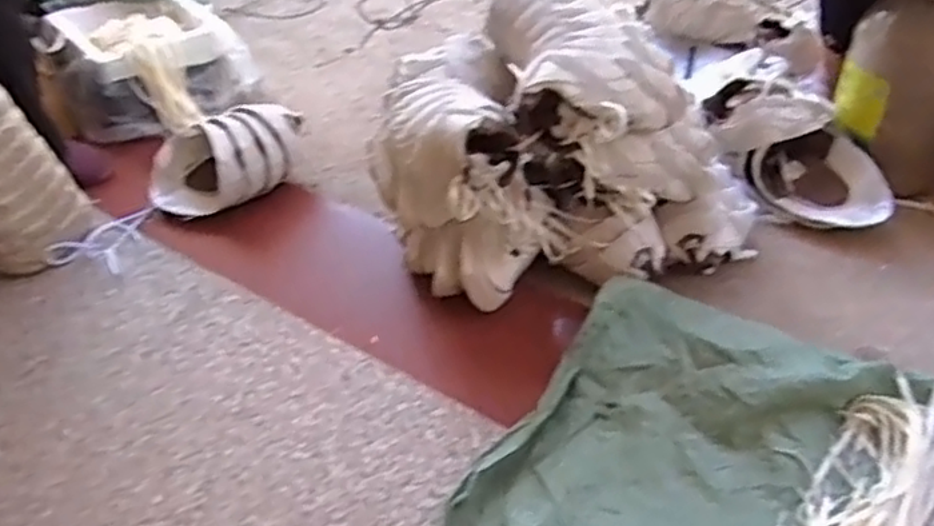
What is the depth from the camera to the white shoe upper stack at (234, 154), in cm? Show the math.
Opposite edges: (148, 188), (301, 130)
Actual size parallel to the image plane ~ 27.9 cm
Size in the image = sqrt((301 - 148)**2 + (188 - 130)**2) = 164 px
Focal length ~ 780 px
Depth = focal length * actual size / size in the image = 780 * 27.9 / 164 = 132.7 cm
